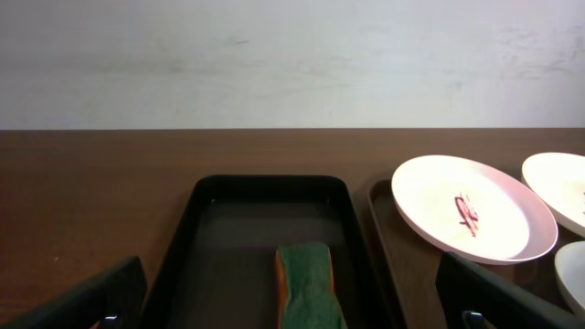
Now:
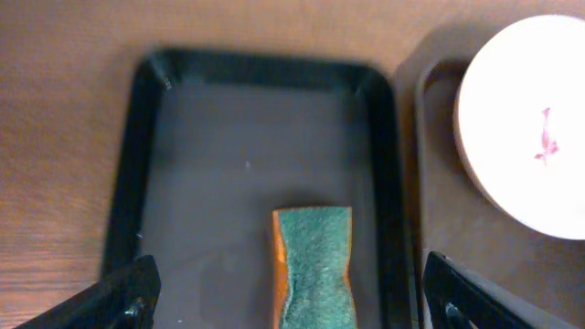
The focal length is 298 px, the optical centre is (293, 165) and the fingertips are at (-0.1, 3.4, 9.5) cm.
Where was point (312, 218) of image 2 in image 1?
[301, 248]
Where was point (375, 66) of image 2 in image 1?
[334, 176]
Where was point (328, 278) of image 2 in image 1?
[316, 283]
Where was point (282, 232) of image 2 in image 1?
[282, 257]
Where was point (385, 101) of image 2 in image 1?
[342, 192]
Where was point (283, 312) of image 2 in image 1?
[284, 306]
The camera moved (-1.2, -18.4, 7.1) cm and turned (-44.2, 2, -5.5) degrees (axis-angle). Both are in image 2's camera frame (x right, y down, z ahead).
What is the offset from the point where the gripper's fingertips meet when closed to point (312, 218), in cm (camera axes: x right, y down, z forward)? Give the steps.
In image 1: (301, 248)
Lens distortion: small
With the camera's turn undone = (301, 248) rotated by (44.2, -2, 5.5) degrees = (294, 3)
Parallax in y = 3 - 218 = -215 px
Pixels from centre = 3 - 165 = -162 px
Depth = (focal length * move down - pixels from centre * move ahead) / parallax = (298 * (-18.4) - (-162) * 7.1) / (-215) = (-5483.2 - (-1150.2)) / (-215) = -4333 / (-215) = 20.2 cm
Right of the camera = (x - centre x) * depth / focal length = (312 - 293) * 20.2 / 298 = 1.3 cm
Down from the camera = (y - centre y) * depth / focal length = (218 - 165) * 20.2 / 298 = 3.6 cm
From the fingertips = (right, down, depth) - fingertips = (1.3, 3.6, 20.2) - (-0.1, 3.4, 9.5) = (1.4, 0.2, 10.7) cm
If I closed now, would that point be between the fingertips? no
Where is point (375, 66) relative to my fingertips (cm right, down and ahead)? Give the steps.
In image 1: (334, 176)
Lens distortion: small
With the camera's turn undone = (334, 176) rotated by (44.2, -2, 5.5) degrees = (347, -97)
Parallax in y = -97 - 66 = -163 px
Pixels from centre = -97 - 165 = -262 px
Depth = (focal length * move down - pixels from centre * move ahead) / parallax = (298 * (-18.4) - (-262) * 7.1) / (-163) = (-5483.2 - (-1860.2)) / (-163) = -3623 / (-163) = 22.2 cm
Right of the camera = (x - centre x) * depth / focal length = (375 - 293) * 22.2 / 298 = 6.1 cm
Down from the camera = (y - centre y) * depth / focal length = (66 - 165) * 22.2 / 298 = -7.4 cm
From the fingertips = (right, down, depth) - fingertips = (6.1, -7.4, 22.2) - (-0.1, 3.4, 9.5) = (6.2, -10.8, 12.7) cm
If I closed now, would that point be between the fingertips? no
